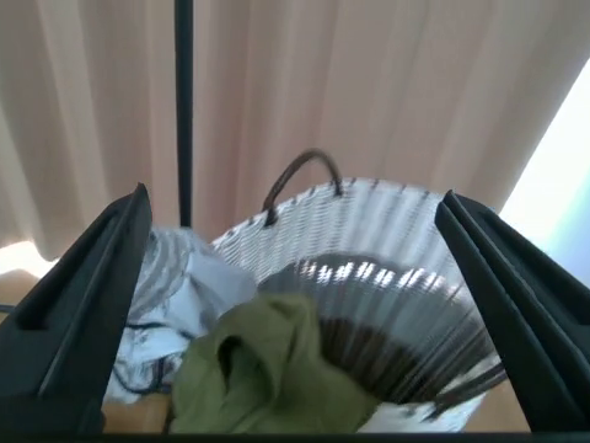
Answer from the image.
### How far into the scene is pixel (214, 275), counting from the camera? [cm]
41.9 centimeters.

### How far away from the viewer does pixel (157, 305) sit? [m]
0.363 meters.

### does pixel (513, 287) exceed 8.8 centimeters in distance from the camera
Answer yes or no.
Yes.

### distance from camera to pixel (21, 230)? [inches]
36.0 inches.

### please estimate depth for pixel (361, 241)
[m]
0.682 meters.

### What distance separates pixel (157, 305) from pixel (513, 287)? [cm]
30.4 centimeters.

